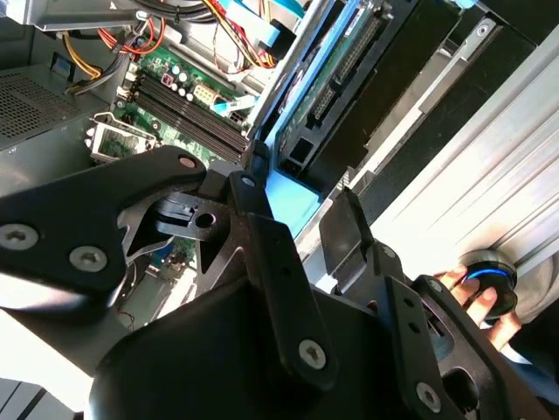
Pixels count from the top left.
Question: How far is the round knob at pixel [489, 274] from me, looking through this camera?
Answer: About 395 millimetres

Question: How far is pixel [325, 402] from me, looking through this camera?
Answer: About 63 millimetres

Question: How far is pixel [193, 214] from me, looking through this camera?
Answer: About 108 millimetres

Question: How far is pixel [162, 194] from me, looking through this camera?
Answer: About 95 millimetres

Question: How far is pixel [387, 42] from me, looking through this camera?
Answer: About 123 millimetres

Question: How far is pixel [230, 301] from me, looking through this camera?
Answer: About 74 millimetres

